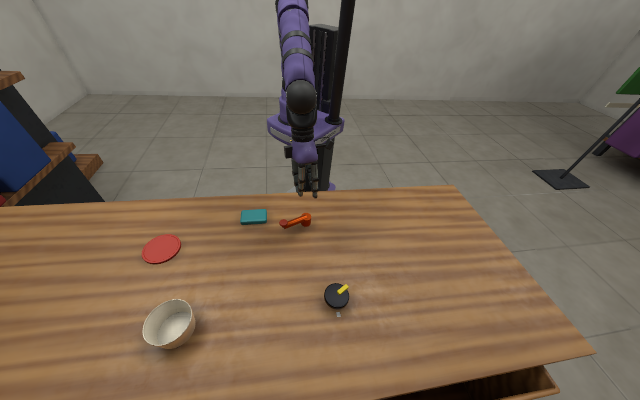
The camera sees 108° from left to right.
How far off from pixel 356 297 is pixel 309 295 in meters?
0.133

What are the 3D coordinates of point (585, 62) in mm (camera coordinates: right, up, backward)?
(4584, 2374, -4034)

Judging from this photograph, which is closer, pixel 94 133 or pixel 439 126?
pixel 94 133

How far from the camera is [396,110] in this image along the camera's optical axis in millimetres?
3626

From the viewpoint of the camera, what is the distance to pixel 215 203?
0.872 meters

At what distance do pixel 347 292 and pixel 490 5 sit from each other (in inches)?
178.26

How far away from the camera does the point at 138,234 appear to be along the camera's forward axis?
750mm

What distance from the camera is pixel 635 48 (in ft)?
12.602

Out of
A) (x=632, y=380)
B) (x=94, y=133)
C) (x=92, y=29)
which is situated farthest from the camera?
(x=92, y=29)

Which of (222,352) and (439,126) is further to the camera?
(439,126)

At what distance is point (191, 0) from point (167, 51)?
0.689 m

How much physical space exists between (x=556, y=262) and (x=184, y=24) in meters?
4.468

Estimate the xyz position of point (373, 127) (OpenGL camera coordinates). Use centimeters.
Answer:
(72.2, 97.8, -315.2)

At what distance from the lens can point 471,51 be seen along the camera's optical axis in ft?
11.837

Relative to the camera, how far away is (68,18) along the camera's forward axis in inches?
104.74

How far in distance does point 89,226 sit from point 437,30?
4334 millimetres

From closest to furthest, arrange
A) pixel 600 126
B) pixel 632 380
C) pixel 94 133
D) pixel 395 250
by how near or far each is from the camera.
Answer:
pixel 395 250 < pixel 632 380 < pixel 94 133 < pixel 600 126

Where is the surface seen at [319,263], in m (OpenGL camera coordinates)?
(-0.002, -0.197, -0.726)

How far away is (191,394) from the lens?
0.485 m

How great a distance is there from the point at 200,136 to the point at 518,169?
365.4cm

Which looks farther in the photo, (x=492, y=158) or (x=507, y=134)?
(x=507, y=134)

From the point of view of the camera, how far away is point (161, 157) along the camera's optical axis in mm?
2324

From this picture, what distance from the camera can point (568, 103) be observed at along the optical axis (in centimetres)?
452.5
